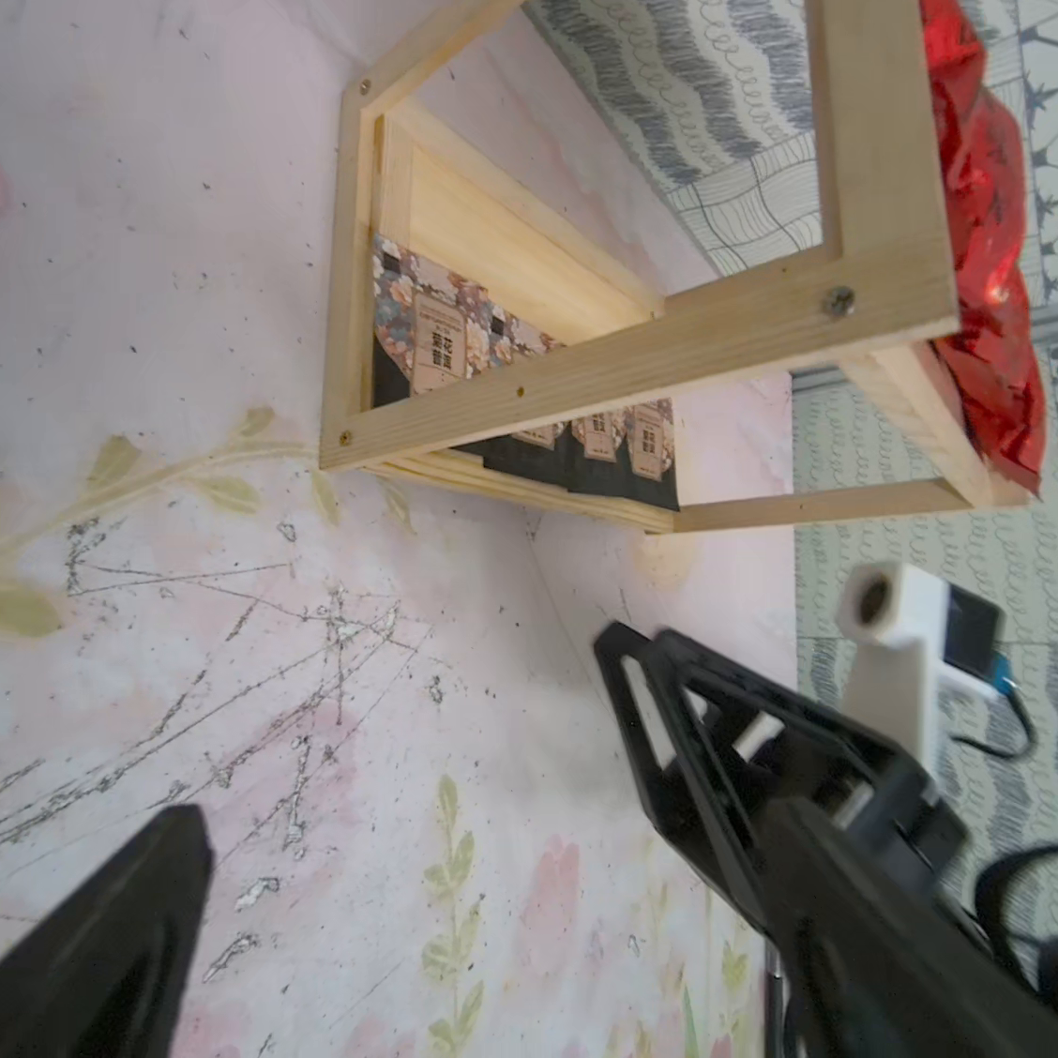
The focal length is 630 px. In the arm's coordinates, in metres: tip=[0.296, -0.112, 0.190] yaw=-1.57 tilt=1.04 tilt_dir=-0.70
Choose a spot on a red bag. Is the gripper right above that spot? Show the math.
Red bag: at (987, 356)
Where the gripper would land: (94, 740)
Gap right in the image ~ 0.200 m
Gap up in the image ~ 0.122 m
Image right, in the arm's axes = (cos(yaw), sin(yaw)) = (cos(-1.57), sin(-1.57)) = (0.001, -1.000)
Image up, in the arm's axes = (-sin(yaw), cos(yaw)) = (1.000, 0.001)
Move = gap right * image right + gap up * image up = 0.200 * (0.001, -1.000) + 0.122 * (1.000, 0.001) = (0.122, -0.200) m
Goal = tip + move = (0.296, -0.112) + (0.122, -0.200) = (0.418, -0.312) m
Distance to move = sqrt(0.122**2 + (-0.200)**2) = 0.234 m
Lined up (within 0.02 m)? 0.234 >= 0.02, so no
